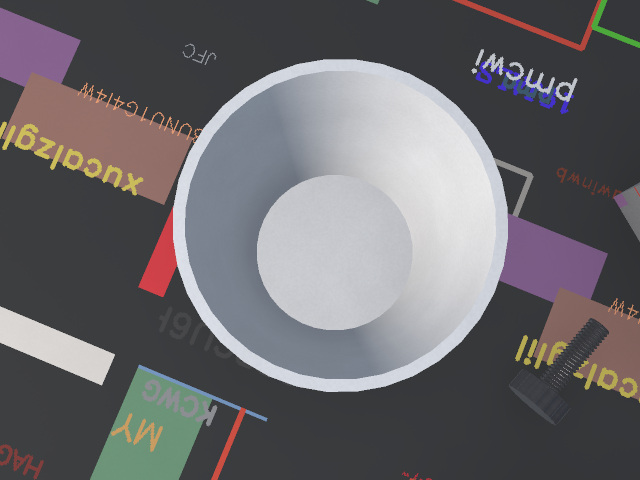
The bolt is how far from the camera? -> 29.2 cm
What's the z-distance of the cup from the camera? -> 30.5 cm
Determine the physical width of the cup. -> 8.2 cm
